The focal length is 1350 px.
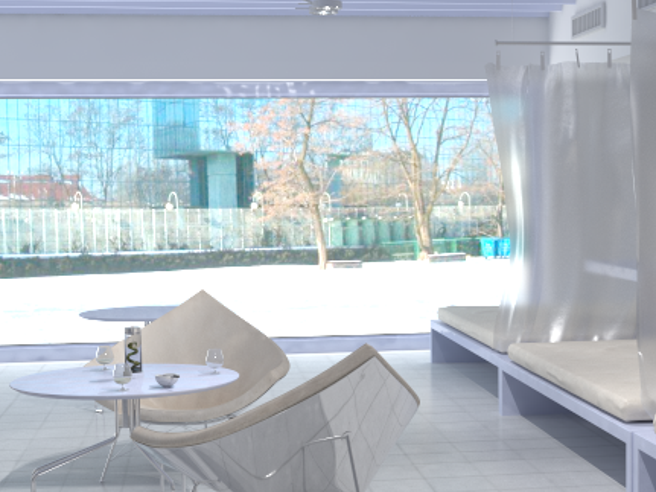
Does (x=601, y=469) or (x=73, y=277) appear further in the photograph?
(x=73, y=277)

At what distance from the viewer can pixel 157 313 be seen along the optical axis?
763cm

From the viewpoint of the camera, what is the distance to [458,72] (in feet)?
32.5

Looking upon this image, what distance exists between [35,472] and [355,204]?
6.91 metres

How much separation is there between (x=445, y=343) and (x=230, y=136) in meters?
3.19

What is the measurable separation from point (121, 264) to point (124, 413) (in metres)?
6.60

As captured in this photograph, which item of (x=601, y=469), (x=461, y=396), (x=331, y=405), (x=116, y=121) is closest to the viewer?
(x=331, y=405)

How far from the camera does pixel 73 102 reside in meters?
11.4

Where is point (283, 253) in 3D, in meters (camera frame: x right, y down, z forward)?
(-0.37, 0.07, 11.63)

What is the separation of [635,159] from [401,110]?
6836 millimetres

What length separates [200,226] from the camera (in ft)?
37.9

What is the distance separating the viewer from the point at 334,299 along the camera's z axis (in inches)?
460

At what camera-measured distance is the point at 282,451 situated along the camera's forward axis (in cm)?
404

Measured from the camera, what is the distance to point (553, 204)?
7166 millimetres

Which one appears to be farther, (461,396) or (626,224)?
(461,396)

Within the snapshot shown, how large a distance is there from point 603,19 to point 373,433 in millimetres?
5079

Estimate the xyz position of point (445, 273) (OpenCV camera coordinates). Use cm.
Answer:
(103, 24, 1176)

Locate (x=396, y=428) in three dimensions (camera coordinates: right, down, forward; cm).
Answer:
(22, 59, 431)

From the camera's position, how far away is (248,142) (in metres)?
11.6

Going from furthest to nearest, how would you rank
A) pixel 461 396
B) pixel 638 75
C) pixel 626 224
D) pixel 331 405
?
pixel 461 396, pixel 626 224, pixel 638 75, pixel 331 405

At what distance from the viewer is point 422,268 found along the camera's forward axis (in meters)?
11.7

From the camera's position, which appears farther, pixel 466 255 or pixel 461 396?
pixel 466 255

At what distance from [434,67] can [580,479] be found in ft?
16.1
